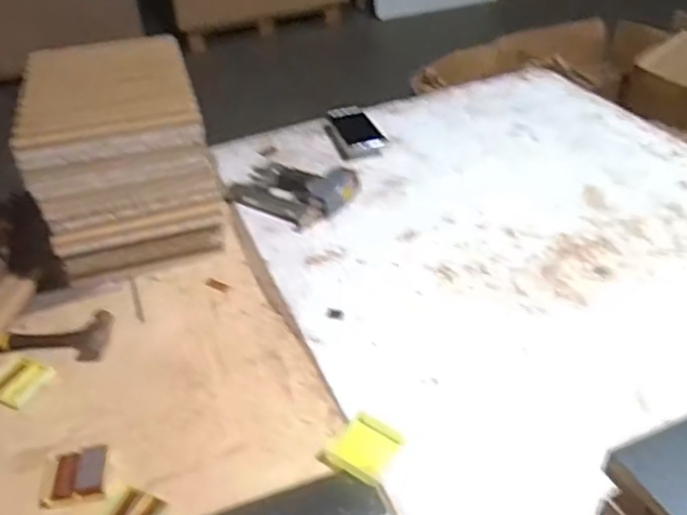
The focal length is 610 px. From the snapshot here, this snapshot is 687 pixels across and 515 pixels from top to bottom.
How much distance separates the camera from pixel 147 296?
0.876 metres

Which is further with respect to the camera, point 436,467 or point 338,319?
point 338,319

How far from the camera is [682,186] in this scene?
1.028 meters

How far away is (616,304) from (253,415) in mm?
502

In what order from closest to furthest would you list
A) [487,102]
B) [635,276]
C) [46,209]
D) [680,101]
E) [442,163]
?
[46,209]
[635,276]
[442,163]
[487,102]
[680,101]

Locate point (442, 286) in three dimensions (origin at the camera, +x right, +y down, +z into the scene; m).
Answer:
(0.139, 0.041, 0.870)

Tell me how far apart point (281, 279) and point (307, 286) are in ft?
0.141

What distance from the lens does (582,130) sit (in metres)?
1.204

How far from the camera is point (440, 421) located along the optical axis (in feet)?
2.251

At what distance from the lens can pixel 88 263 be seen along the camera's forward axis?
0.872 meters

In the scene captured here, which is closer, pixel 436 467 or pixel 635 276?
pixel 436 467

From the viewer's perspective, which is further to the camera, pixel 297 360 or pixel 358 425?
pixel 297 360

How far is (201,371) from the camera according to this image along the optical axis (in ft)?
2.537

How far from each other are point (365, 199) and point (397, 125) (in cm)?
25.9

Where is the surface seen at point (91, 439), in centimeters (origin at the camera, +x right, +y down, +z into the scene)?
(-30.1, 21.8, 70.5)

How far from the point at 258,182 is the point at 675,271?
657 millimetres

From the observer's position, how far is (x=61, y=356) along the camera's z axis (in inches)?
30.87

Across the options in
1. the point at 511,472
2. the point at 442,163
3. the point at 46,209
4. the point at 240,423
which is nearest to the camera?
the point at 511,472

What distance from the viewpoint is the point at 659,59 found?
2028 millimetres

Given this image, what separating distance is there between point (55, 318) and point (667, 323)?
819 millimetres

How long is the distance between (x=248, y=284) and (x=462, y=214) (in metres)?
0.358

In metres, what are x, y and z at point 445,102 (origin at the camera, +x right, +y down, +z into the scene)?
(0.214, -0.325, 1.321)

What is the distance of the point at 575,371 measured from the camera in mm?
750
